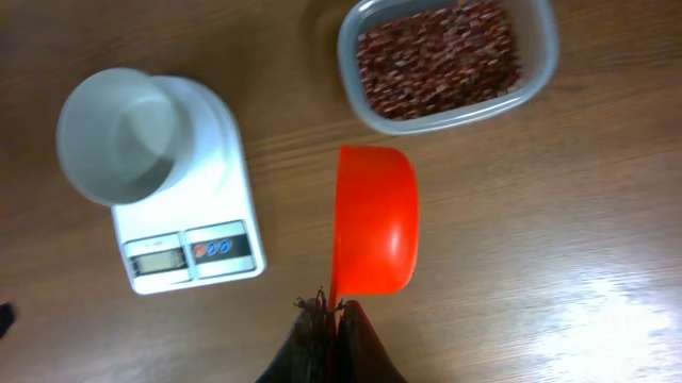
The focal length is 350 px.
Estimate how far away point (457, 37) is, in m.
0.298
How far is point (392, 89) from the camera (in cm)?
29.9
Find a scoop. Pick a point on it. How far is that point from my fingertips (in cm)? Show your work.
Where the fingertips would meet: pixel (337, 317), depth ≈ 9.5 cm
Scoop: pixel (377, 203), depth ≈ 10.9 cm
Forward = object depth - fingertip depth = 10.9 - 9.5 = 1.4 cm
Right of the fingertips ≈ 1.3 cm
Down from the fingertips ≈ -3.1 cm
Distance = sqrt(forward^2 + right^2 + down^2) = sqrt(1.4^2 + 1.3^2 + (-3.1)^2) = 3.6 cm
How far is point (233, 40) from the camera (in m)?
0.374
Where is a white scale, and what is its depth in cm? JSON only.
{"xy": [190, 246], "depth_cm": 36.4}
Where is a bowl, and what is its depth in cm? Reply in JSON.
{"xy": [534, 25], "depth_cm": 26.8}
